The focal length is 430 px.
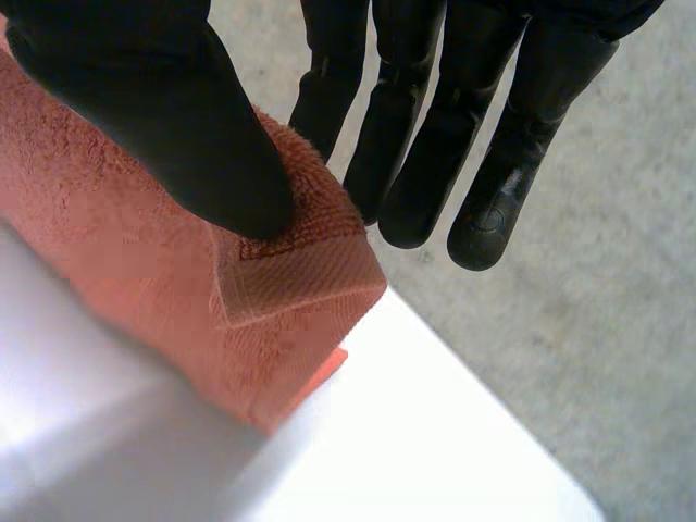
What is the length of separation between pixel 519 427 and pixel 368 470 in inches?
13.36

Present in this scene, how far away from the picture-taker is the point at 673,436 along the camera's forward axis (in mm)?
562

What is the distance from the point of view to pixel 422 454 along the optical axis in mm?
433

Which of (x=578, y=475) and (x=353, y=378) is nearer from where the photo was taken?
(x=353, y=378)

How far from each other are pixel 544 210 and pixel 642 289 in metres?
0.160

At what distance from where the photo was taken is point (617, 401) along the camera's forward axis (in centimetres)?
58.3

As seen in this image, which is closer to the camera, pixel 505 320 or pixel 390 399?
pixel 390 399

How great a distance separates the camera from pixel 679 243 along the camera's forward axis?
0.535 m

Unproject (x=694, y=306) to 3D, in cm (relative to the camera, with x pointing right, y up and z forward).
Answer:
(44.3, -6.2, 53.7)

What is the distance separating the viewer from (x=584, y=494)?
60.0cm

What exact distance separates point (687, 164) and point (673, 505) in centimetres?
45.0

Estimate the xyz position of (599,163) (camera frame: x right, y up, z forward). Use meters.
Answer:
(0.336, 0.123, 0.558)

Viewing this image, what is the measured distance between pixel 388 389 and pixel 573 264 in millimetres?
318

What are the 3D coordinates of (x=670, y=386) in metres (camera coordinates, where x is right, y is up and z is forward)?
(0.428, -0.170, 0.557)

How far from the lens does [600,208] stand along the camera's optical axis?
1.849ft

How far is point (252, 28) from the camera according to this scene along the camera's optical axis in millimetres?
734

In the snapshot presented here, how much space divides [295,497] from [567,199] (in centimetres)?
50.0

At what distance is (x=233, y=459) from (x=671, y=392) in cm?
56.8

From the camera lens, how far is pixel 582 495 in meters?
0.592

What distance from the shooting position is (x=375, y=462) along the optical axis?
0.384m
